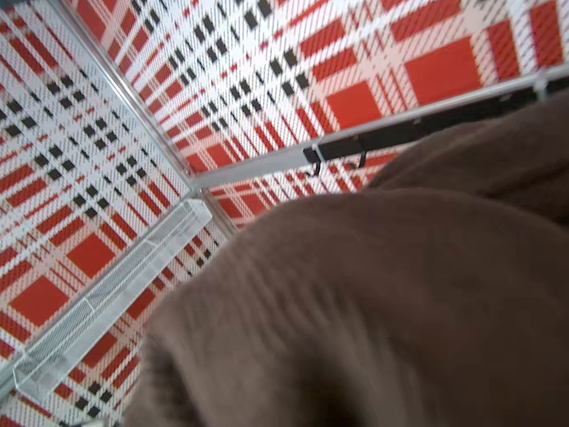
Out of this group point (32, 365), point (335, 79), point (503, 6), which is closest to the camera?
point (503, 6)

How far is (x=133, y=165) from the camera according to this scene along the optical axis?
68.0cm

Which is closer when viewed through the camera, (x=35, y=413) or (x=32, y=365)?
(x=32, y=365)

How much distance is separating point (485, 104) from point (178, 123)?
0.560m

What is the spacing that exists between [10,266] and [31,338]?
13.9cm

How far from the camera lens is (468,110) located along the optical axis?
32.1 centimetres

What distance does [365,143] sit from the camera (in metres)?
0.419

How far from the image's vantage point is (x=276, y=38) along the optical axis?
377mm

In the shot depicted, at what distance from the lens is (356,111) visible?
0.394 meters

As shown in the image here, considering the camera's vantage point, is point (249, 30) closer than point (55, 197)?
Yes

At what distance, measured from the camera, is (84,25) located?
0.561 meters

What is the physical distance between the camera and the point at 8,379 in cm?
52.2

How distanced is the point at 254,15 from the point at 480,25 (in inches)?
10.42

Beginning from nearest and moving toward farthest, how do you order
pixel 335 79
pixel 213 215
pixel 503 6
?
pixel 503 6 → pixel 335 79 → pixel 213 215

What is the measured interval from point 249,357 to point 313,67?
0.389 meters

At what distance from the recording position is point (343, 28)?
1.086 feet

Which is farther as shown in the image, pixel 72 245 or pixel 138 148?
pixel 138 148

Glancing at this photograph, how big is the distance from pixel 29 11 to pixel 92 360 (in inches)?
27.58

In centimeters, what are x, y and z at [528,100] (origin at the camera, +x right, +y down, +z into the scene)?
(24.5, -10.7, 28.8)

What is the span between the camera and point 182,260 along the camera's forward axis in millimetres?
761

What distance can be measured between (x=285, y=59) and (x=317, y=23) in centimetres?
6.7

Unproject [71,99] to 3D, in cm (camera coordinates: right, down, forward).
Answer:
(-47.3, -23.6, 59.6)

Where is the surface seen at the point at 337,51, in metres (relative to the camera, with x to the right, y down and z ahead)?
(0.067, -0.193, 0.353)
